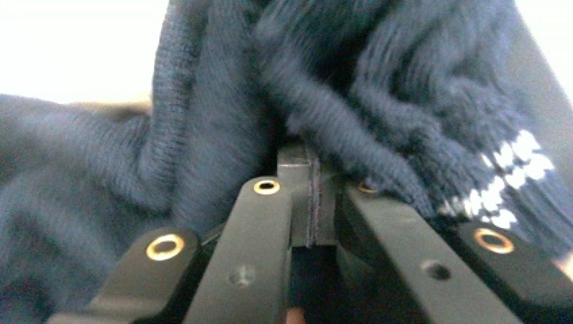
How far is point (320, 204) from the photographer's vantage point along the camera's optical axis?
0.308 feet

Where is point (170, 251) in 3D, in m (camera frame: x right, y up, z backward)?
(-0.026, -0.021, -0.066)

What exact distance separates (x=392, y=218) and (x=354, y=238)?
0.50 inches

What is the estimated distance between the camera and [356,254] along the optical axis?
75 millimetres

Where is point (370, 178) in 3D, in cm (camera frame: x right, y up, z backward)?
(2.3, -0.5, -7.8)

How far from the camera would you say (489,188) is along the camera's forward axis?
0.077 metres

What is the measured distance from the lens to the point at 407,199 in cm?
7.4

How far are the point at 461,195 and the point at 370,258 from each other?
0.101 ft

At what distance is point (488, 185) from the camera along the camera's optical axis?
7.7cm

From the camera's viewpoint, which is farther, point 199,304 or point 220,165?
point 220,165

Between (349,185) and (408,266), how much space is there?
3.0 cm

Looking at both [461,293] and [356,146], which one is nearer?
[461,293]

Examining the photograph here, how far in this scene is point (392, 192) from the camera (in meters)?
0.076

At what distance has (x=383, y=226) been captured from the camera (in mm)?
65

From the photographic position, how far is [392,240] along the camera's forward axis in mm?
61

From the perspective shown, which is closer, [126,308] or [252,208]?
[126,308]

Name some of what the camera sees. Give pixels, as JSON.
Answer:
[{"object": "navy knitted garment", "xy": [203, 122]}]

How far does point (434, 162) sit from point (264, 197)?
0.046m
